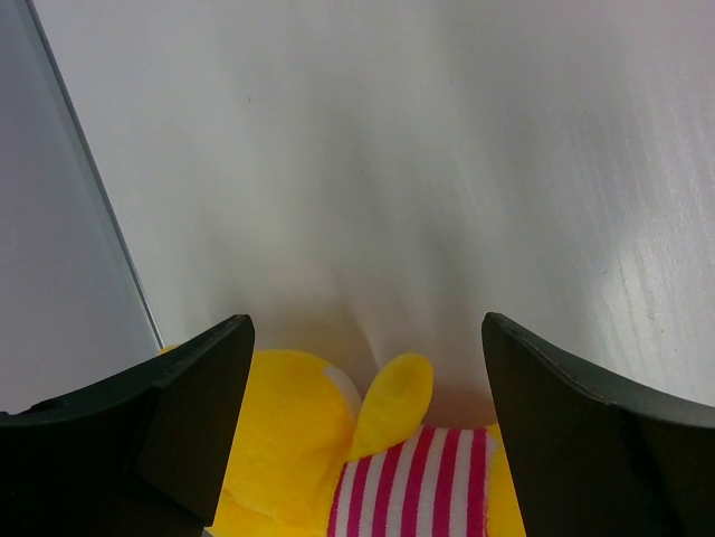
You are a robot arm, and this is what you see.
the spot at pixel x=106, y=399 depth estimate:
7.7 centimetres
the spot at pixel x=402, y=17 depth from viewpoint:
19.2 centimetres
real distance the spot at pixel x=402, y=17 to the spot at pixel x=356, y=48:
2.5 centimetres
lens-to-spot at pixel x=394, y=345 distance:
22.9 centimetres
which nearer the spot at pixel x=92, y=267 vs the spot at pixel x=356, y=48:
The spot at pixel x=356, y=48
